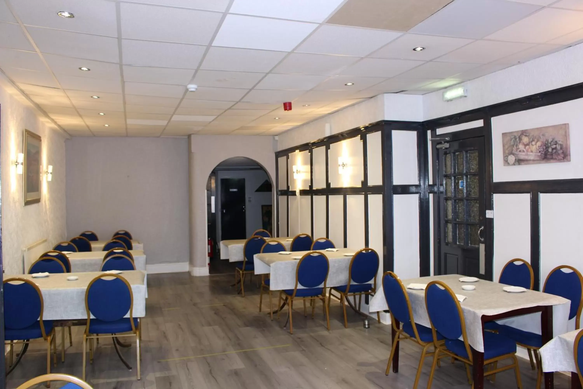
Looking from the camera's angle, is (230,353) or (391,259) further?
(391,259)

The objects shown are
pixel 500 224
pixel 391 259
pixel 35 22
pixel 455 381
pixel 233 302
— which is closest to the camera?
pixel 35 22

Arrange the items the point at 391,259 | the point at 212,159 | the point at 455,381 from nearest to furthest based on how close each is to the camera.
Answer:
the point at 455,381 < the point at 391,259 < the point at 212,159

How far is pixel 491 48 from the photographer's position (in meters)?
4.05

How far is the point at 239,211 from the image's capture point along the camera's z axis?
13.8 meters

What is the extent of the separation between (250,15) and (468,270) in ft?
12.6

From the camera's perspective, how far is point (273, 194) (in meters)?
10.3

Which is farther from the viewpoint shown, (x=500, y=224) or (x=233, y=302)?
(x=233, y=302)

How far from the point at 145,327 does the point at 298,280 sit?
2.07 metres

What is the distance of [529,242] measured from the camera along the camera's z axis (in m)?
4.52

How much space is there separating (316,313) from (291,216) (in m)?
3.05

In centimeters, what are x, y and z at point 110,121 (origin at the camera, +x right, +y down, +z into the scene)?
(-307, -123, 780)

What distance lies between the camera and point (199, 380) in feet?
13.8

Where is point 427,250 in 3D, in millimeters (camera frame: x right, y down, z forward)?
(1771, 729, 6004)

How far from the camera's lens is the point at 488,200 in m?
4.98

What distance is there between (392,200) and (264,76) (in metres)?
2.32

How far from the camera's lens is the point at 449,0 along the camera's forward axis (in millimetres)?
3000

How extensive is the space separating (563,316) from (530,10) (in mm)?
2348

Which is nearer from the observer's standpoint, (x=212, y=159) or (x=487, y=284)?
(x=487, y=284)

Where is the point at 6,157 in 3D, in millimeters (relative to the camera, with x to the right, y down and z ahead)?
(-3211, -418, 5191)

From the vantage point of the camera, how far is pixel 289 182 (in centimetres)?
938

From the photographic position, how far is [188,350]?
5.02m

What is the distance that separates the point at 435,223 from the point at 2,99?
17.2ft
